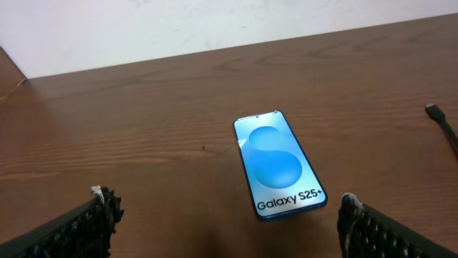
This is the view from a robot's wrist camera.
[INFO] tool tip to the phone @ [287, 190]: 16.8 centimetres.
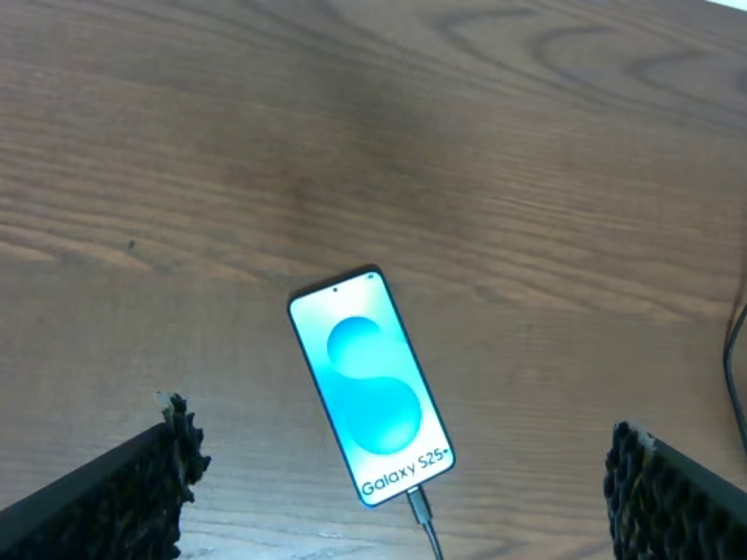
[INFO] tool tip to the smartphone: 27.6 centimetres.
